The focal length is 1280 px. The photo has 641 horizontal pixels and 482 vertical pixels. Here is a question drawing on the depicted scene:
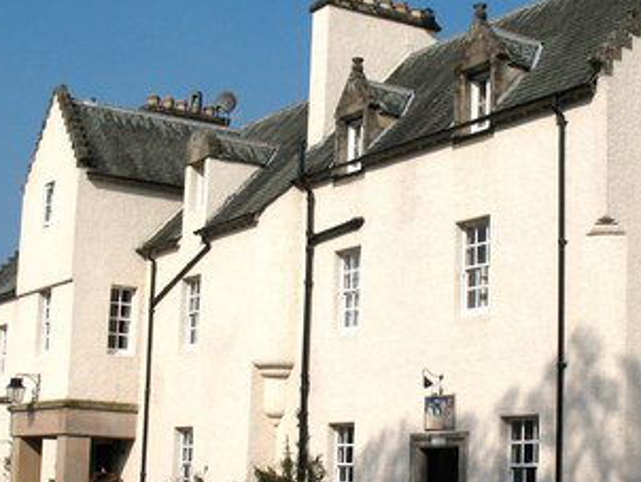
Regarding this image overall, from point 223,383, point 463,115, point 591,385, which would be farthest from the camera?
point 223,383

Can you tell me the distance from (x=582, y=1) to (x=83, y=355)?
14.1m

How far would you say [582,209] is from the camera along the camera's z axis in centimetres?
1873

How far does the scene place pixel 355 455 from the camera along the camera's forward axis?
22785 millimetres

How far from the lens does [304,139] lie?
2963 cm

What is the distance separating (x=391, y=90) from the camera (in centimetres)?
2556

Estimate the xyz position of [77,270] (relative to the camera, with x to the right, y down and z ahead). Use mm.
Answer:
(-5730, 707, 30413)

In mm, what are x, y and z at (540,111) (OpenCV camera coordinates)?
(3362, -1978, 19693)

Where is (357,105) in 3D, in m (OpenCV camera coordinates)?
(0.71, -2.59, 24.66)

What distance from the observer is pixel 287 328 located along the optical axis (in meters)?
24.7

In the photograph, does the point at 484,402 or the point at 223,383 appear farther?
the point at 223,383

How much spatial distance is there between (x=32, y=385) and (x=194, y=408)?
236 inches

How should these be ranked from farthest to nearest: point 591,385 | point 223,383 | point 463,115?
point 223,383, point 463,115, point 591,385

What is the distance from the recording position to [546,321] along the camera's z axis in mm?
19037

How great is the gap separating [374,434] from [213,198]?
8.59 metres

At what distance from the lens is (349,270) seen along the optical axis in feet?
79.5

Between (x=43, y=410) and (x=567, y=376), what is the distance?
15930mm

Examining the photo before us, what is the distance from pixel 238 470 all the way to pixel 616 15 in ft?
37.0

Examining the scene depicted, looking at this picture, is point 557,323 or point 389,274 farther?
point 389,274

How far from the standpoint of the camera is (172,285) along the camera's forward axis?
95.6 feet

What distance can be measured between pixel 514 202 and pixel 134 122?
1585cm

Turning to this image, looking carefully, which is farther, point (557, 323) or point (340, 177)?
point (340, 177)

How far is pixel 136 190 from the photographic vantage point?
31514 millimetres
